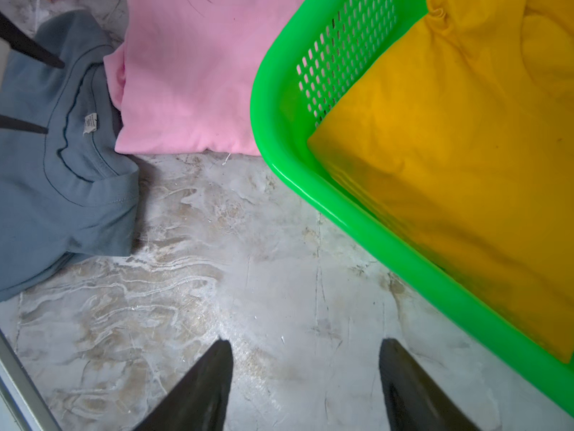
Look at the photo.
Question: Test item: indicate whether the mustard yellow t-shirt at <490, 137> is located left or right of the gripper.
Answer: right

Question: Would you say the end effector should go up or down, in its camera view, to point directly at the green basket at <337, 35>?
Answer: up

Question: The sticker at <91, 119>: how do the jaws need to move on all three axes to get there in mm?
Answer: left: 253 millimeters / up: 55 millimeters / forward: 230 millimeters

